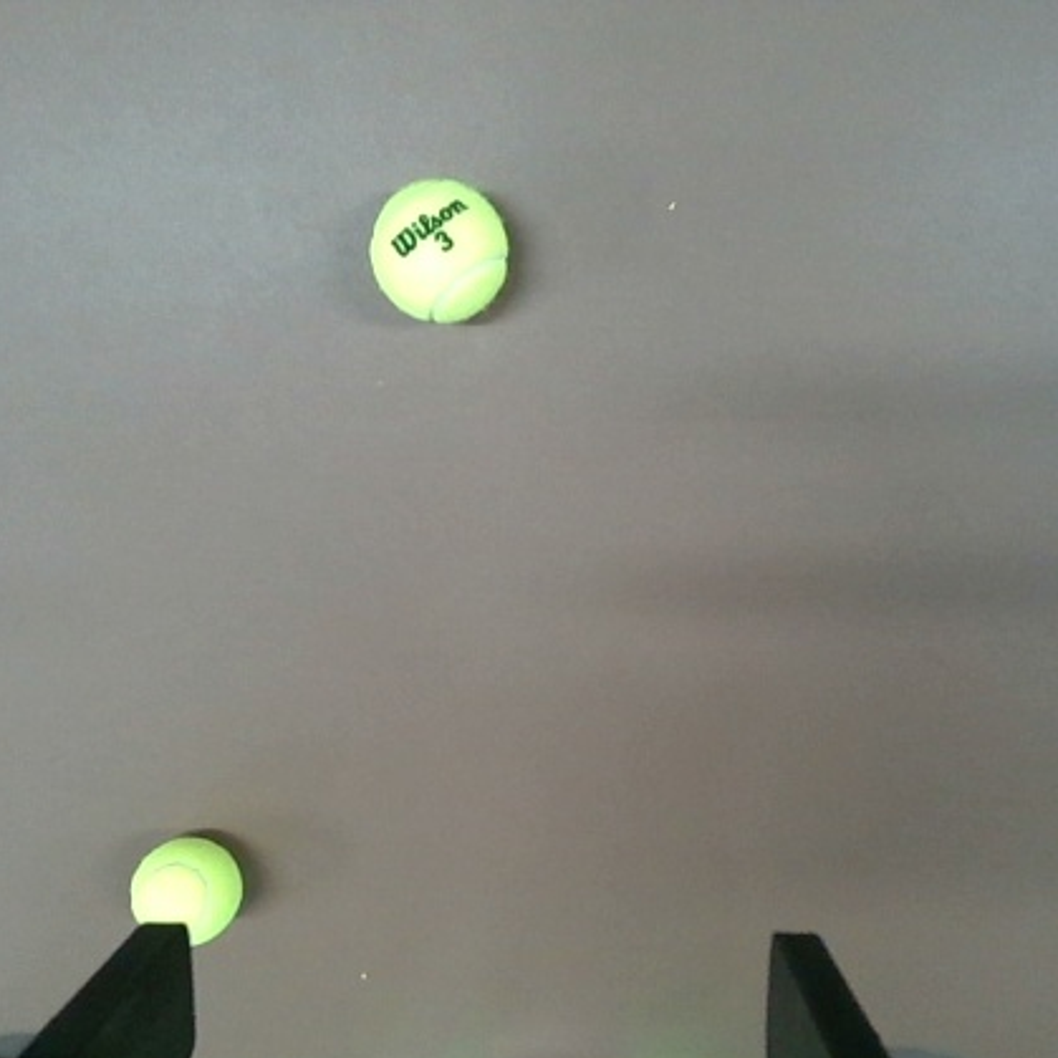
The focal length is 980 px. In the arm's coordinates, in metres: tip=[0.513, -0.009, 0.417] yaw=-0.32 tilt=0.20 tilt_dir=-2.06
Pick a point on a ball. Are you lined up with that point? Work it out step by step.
Ball: at (438, 251)
Spot straight below the gripper: (548, 514)
Offset right in the picture ≈ -0.049 m
Offset up in the picture ≈ 0.143 m
Picture right, in the arm's axes = (cos(yaw), sin(yaw)) = (cos(-0.32), sin(-0.32)) = (0.949, -0.315)
Picture up, in the arm's axes = (-sin(yaw), cos(yaw)) = (0.315, 0.949)
Move = offset right * picture right + offset up * picture up = -0.049 * (0.949, -0.315) + 0.143 * (0.315, 0.949) = (-0.001, 0.151) m
Goal = tip + move = (0.513, -0.009) + (-0.001, 0.151) = (0.512, 0.142) m
Length of the move = sqrt((-0.001)^2 + 0.151^2) = 0.151 m
Lined up (within 0.02 m)? 0.151 >= 0.02, so no
